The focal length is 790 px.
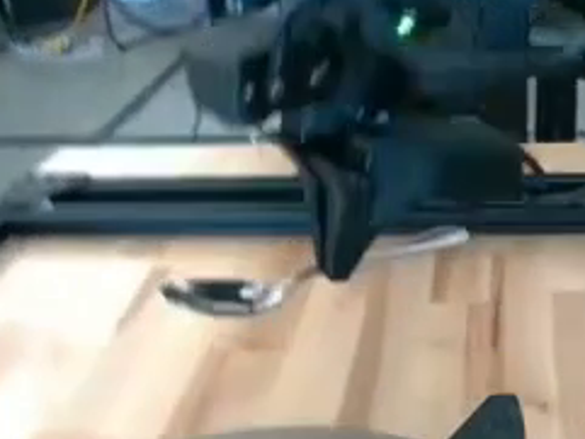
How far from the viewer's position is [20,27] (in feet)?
15.11

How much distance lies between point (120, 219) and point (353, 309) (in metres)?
0.24

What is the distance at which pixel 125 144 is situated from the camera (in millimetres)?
3266

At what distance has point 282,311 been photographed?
57.6 centimetres

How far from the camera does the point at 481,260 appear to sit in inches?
23.38

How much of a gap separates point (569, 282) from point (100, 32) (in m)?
4.33

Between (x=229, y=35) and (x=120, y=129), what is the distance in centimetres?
317.0

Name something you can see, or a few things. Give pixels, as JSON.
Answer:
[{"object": "metal spoon", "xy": [226, 294]}]

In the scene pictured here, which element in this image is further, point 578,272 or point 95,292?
point 95,292

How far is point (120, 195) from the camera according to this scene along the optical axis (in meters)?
0.75

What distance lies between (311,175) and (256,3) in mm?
709

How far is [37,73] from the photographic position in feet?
13.78

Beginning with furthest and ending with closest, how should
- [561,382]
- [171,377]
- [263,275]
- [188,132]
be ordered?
[188,132], [263,275], [171,377], [561,382]

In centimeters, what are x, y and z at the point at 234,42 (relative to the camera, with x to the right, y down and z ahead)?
(-2.1, -7.2, 34.7)

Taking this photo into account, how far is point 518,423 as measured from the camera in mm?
92

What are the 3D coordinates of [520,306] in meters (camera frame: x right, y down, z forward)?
(0.159, 0.061, 0.534)

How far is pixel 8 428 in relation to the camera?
51.3 centimetres

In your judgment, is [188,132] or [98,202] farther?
[188,132]
